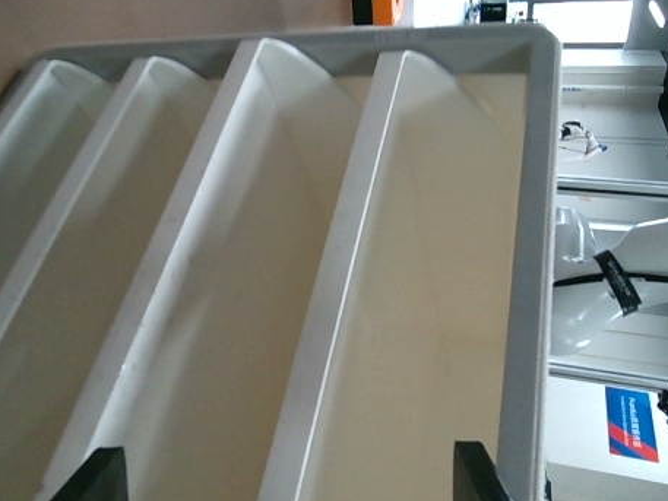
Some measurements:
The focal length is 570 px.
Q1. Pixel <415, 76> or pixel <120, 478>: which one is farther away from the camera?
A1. My answer is pixel <415, 76>.

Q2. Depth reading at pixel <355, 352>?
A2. 0.201 metres or so.

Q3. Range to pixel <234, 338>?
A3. Close to 0.242 metres.

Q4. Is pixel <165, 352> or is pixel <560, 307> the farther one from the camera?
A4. That would be pixel <560, 307>.

